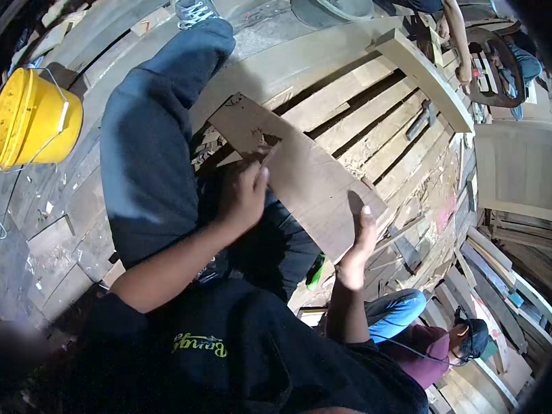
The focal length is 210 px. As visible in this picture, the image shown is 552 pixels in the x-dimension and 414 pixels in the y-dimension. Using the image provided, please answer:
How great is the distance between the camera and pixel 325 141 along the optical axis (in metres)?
0.586

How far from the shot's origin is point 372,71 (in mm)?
599

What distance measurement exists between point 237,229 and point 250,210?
0.119 feet

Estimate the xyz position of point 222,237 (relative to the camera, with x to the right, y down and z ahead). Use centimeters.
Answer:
(-8.5, 4.8, 32.8)

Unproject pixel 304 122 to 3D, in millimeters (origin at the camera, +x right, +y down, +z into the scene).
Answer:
(85, -239, 566)

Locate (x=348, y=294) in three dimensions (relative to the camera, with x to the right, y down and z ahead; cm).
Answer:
(12.6, 14.7, 32.8)

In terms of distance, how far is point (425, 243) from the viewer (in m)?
1.034

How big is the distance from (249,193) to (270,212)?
13.0 centimetres

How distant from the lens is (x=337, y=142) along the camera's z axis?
0.603m

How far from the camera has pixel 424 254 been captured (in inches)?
41.59

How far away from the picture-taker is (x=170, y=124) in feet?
0.894

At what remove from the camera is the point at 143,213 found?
269mm

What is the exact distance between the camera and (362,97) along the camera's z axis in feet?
2.233

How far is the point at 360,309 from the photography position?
1.058ft

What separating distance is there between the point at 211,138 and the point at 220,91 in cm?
15.2
